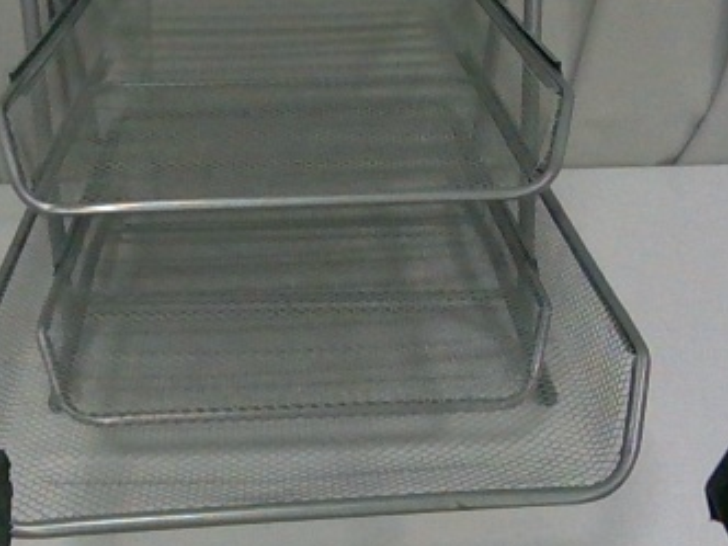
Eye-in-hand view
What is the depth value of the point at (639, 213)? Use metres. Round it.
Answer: The camera is 0.71 m from the point at (639, 213).
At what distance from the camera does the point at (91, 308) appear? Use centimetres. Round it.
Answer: It's 57 cm away.
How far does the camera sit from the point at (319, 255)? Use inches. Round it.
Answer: 25 in from the camera.
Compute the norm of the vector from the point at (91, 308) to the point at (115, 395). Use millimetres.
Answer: Around 89 mm.
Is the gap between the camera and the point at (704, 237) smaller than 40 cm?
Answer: No
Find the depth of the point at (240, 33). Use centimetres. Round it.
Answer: I'd estimate 67 cm.
